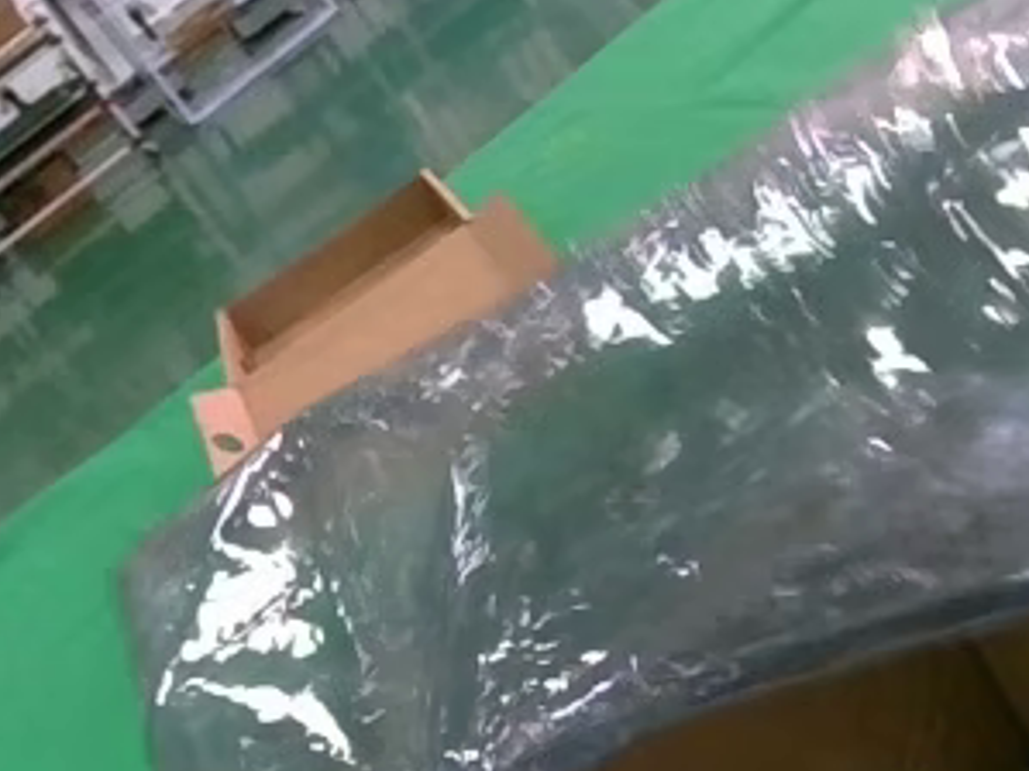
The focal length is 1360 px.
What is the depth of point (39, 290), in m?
6.04
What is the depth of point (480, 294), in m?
1.04
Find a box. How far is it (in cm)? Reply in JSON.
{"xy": [421, 270], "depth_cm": 113.3}
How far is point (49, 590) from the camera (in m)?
1.13
